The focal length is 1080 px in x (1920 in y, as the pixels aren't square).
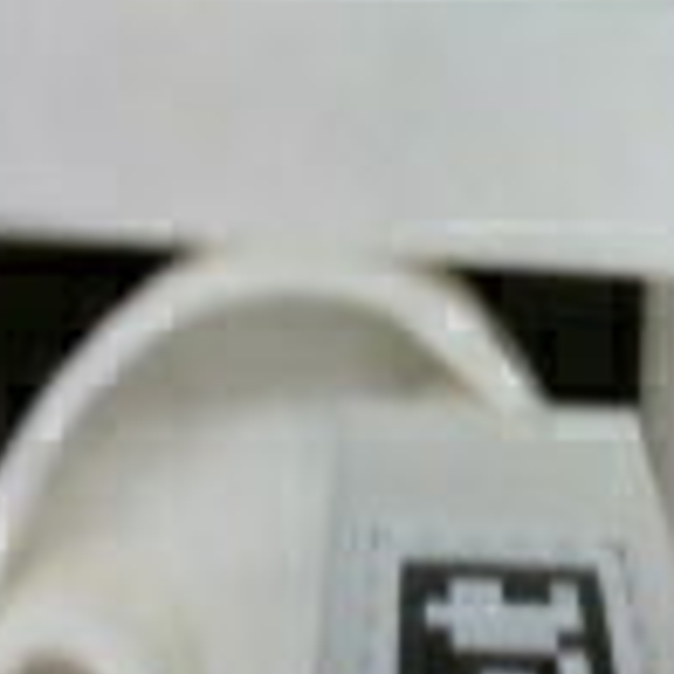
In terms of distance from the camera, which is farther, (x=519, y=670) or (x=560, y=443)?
(x=560, y=443)

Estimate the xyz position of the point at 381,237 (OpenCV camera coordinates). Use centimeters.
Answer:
(0.6, -0.7, 14.0)

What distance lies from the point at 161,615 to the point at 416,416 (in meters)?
0.05

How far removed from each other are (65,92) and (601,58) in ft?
0.22

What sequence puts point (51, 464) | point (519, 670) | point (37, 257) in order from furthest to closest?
1. point (37, 257)
2. point (51, 464)
3. point (519, 670)

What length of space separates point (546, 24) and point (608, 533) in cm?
4.2

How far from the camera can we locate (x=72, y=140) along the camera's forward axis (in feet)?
0.46

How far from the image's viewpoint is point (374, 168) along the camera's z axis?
0.14m

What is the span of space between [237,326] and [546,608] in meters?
0.06

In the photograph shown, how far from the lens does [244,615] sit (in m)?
0.17

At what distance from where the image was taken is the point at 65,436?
14.7cm

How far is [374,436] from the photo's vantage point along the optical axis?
0.13 meters

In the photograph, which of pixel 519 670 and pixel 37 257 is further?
pixel 37 257

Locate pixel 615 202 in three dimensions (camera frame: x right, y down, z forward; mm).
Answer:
(36, -10, 138)

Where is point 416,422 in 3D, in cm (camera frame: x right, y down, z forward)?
(1.0, 0.6, 13.5)

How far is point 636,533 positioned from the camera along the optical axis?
0.11m

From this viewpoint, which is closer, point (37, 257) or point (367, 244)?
point (367, 244)

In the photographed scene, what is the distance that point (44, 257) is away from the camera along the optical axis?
0.561 feet

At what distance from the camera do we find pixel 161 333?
143 millimetres

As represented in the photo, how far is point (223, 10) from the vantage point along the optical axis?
13.7 cm

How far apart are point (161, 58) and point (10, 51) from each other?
1.8cm

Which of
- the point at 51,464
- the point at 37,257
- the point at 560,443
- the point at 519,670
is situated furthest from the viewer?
the point at 37,257
